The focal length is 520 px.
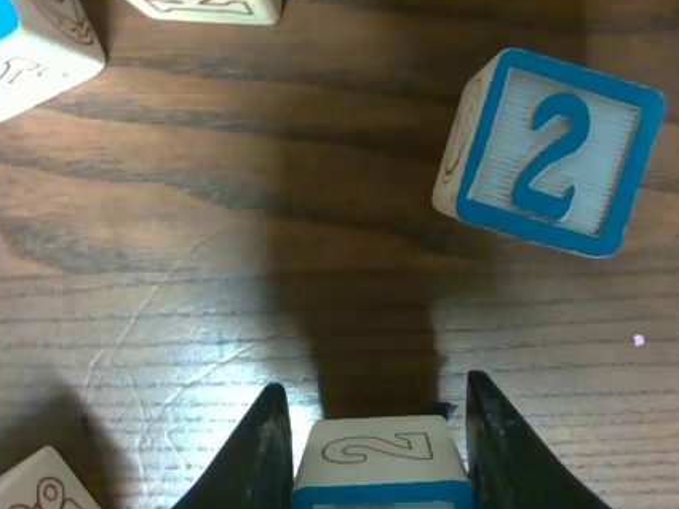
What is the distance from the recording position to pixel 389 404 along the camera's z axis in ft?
0.403

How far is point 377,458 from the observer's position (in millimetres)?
91

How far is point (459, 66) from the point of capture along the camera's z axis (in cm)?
11.1

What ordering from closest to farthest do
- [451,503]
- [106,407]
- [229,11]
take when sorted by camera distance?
[451,503], [229,11], [106,407]

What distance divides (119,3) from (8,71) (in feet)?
0.097

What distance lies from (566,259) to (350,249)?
0.050 m

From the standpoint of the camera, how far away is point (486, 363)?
12.1cm

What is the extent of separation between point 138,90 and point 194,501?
0.290 feet

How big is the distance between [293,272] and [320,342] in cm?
1.8

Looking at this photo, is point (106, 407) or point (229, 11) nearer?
point (229, 11)

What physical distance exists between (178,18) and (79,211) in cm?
4.8

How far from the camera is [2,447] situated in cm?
12.8

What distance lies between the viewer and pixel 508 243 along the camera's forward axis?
0.382 ft

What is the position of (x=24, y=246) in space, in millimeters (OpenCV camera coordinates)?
(-72, -2, 121)

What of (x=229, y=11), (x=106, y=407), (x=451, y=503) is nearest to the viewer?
(x=451, y=503)

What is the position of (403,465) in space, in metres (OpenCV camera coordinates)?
(0.011, 0.036, 0.089)

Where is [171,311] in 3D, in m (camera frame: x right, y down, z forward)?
(-0.038, 0.013, 0.122)

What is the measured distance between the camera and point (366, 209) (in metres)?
0.117

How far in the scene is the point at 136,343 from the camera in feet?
0.404

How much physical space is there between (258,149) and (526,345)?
0.076 m

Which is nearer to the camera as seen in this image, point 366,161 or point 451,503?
point 451,503

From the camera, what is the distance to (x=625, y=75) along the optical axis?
0.362ft
